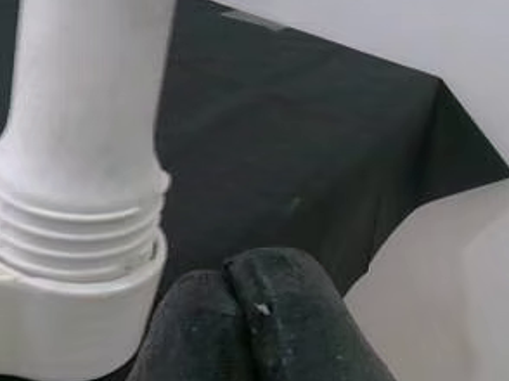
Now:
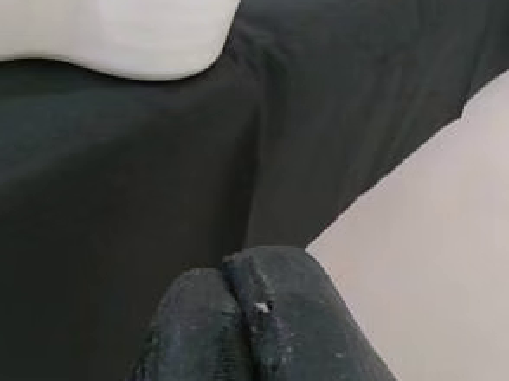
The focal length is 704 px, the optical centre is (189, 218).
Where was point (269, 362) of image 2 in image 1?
on the gripper
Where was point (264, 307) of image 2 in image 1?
on the gripper
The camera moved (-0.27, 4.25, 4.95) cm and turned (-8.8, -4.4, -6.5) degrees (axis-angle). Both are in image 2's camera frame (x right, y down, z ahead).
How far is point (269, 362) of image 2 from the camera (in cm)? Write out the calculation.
In image 1: it moves with the camera, so can't triangulate
Estimated depth ≈ 6.9 cm
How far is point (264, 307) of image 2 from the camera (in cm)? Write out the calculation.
In image 1: it moves with the camera, so can't triangulate
Estimated depth ≈ 7.5 cm
